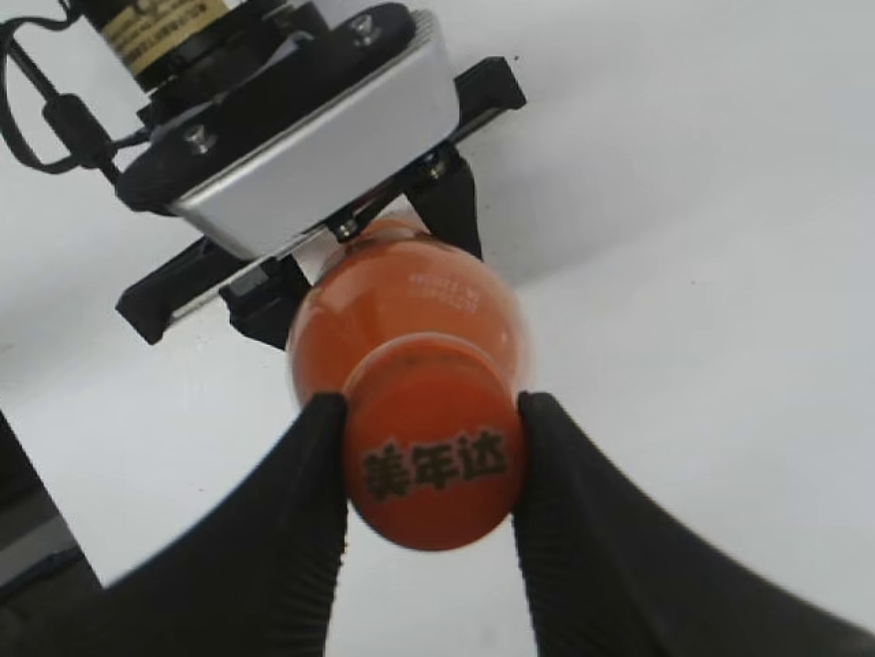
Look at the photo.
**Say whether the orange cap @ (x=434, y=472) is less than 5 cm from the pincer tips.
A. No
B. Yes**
B.

